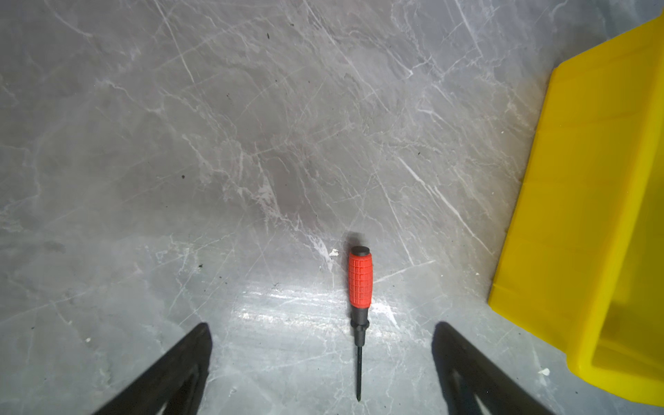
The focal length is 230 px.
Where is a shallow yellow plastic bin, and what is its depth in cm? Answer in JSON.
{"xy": [579, 278], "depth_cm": 15.2}
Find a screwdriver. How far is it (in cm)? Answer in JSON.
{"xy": [360, 265], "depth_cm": 17.5}
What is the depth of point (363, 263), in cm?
17.5
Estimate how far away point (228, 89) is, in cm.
17.0
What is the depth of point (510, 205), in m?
0.215
